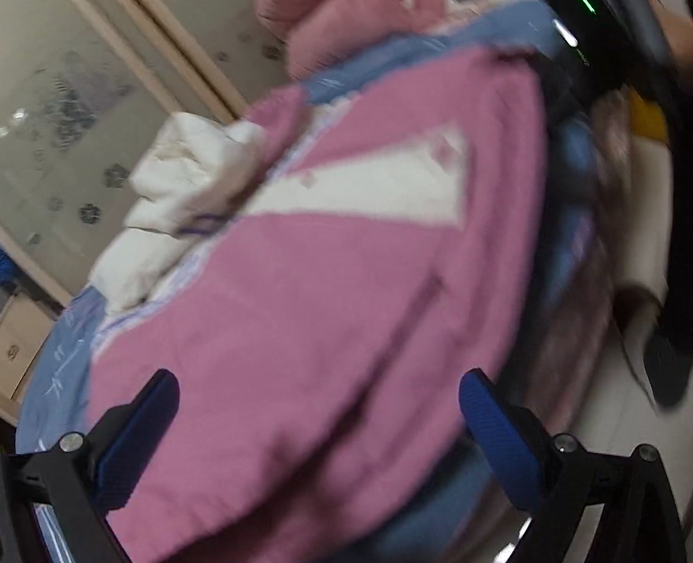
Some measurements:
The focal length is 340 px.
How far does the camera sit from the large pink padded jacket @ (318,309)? Somewhere near 191 mm.
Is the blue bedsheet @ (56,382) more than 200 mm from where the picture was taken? Yes.
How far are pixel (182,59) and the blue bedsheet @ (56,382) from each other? 1208 mm
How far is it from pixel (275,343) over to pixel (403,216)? ~113 mm
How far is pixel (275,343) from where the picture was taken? About 186 mm.
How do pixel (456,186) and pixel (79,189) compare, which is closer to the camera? Looks like pixel (456,186).
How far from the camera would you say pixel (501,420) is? Approximately 84 mm.
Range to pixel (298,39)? 956 mm from the camera.
